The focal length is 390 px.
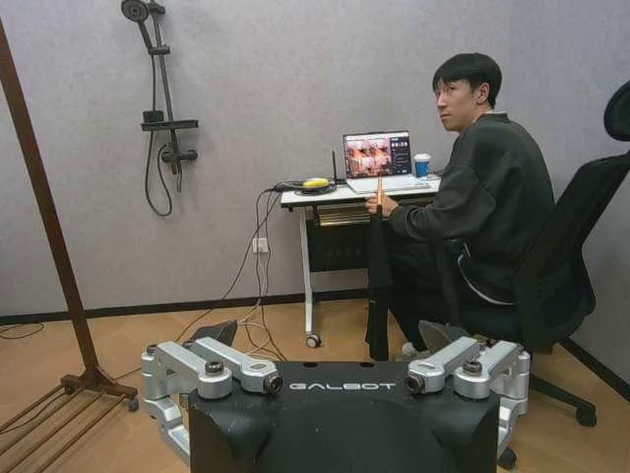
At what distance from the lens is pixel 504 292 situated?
123.4 centimetres

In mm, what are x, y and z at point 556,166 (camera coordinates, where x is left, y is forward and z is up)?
(-1125, 1746, 334)

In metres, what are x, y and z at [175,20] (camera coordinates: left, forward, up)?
(0.694, 1.971, 1.129)

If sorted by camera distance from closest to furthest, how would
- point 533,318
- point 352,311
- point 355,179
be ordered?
1. point 533,318
2. point 355,179
3. point 352,311

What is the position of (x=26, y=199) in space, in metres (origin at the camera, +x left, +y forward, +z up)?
(1.646, 2.212, 0.229)

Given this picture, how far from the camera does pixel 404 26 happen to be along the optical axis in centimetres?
200.8

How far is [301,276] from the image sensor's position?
7.813 feet

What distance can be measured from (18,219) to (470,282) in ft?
8.07

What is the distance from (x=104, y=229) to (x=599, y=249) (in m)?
2.50

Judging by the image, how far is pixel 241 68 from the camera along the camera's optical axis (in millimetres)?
2046

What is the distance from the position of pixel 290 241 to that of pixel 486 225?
4.310 feet

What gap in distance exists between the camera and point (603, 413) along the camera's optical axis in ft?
4.62

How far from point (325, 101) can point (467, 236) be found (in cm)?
126.9

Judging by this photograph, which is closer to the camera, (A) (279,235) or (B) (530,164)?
(B) (530,164)

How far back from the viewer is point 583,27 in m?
1.54

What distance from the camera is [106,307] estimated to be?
2.41 meters

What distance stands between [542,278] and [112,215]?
217.7cm

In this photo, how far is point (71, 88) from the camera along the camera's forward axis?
2048mm

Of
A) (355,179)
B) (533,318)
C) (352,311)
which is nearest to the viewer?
(533,318)

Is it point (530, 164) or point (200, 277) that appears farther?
point (200, 277)

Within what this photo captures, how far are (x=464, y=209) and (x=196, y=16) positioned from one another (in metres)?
1.70

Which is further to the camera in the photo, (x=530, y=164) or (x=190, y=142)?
(x=190, y=142)

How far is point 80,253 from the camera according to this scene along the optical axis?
2311mm
